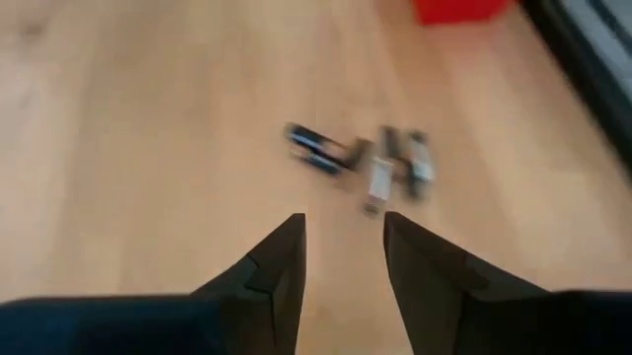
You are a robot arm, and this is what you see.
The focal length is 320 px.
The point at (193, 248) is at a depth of 9.0 in.
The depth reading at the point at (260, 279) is 2.5 in.
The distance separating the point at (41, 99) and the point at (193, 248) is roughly 8.2 in.
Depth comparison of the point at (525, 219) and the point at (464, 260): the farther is the point at (525, 219).
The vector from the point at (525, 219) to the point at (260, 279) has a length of 9.3 in.
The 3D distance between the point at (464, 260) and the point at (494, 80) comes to 10.5 in.
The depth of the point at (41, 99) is 11.2 in.
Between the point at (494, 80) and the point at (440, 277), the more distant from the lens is the point at (494, 80).
